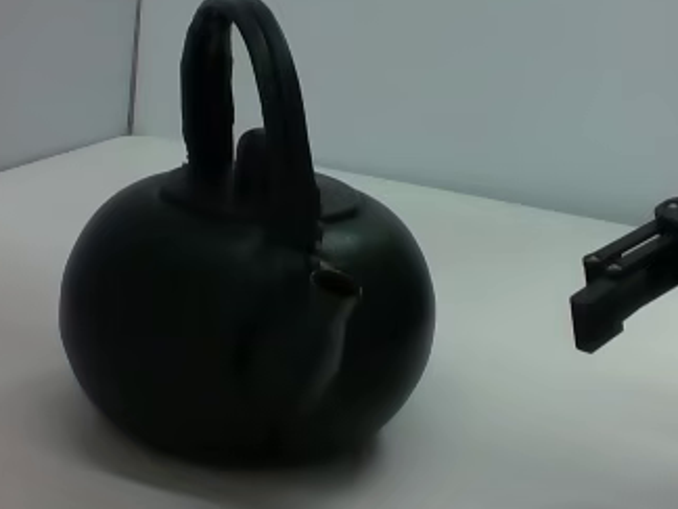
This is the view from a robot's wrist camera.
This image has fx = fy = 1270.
Query: What's farther from the viewpoint: point <534, 170> or point <335, 202>?
Result: point <534, 170>
Query: Is point <53, 254> in excess of 100 centimeters from the lens?
Result: no
Query: Estimate how far from the lens point <459, 275> is. In cm, please.
Result: 67.9
